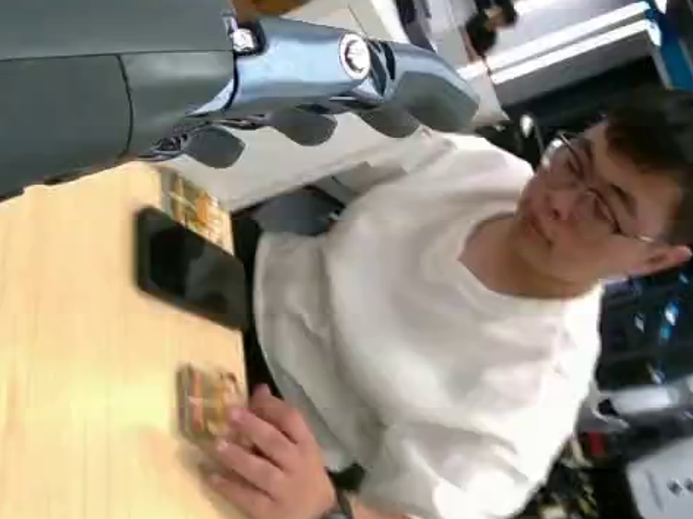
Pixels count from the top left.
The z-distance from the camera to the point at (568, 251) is 66 cm.
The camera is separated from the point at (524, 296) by 74 cm.
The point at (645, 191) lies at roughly 60 cm from the camera.
